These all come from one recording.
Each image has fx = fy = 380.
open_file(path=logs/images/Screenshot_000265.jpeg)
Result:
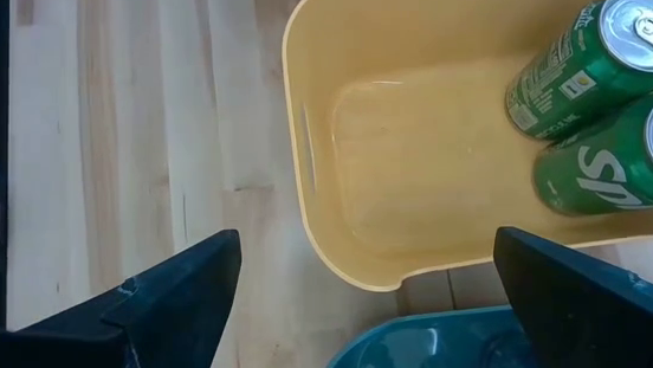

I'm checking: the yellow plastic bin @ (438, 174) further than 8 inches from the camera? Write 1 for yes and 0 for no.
1
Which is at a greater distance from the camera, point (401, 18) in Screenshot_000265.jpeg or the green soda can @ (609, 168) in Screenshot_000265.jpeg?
Point (401, 18) in Screenshot_000265.jpeg
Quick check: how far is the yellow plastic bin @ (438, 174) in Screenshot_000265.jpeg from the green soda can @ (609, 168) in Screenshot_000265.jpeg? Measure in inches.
4.9 inches
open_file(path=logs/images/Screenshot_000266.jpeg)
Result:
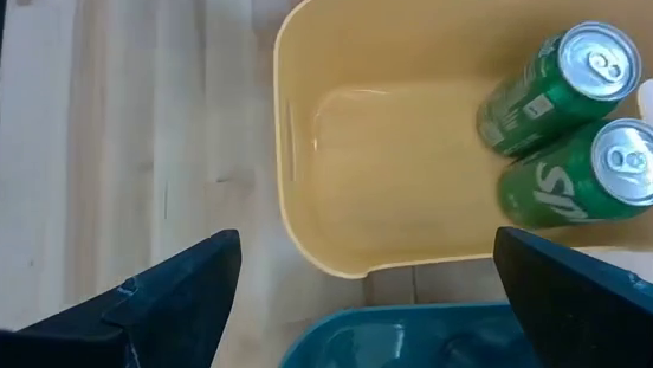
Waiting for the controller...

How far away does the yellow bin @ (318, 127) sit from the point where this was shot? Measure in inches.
13.7 inches
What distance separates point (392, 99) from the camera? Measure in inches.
13.9 inches
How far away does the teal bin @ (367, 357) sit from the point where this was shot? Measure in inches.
12.3 inches
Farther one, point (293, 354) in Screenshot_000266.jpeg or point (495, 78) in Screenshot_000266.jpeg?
Point (495, 78) in Screenshot_000266.jpeg
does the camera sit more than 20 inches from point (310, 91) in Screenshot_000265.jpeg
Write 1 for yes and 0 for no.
0
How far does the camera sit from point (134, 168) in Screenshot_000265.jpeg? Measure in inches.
13.3 inches
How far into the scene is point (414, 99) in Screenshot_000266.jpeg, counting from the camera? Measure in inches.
14.0 inches
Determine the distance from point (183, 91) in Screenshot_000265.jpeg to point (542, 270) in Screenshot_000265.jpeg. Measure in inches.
13.0 inches
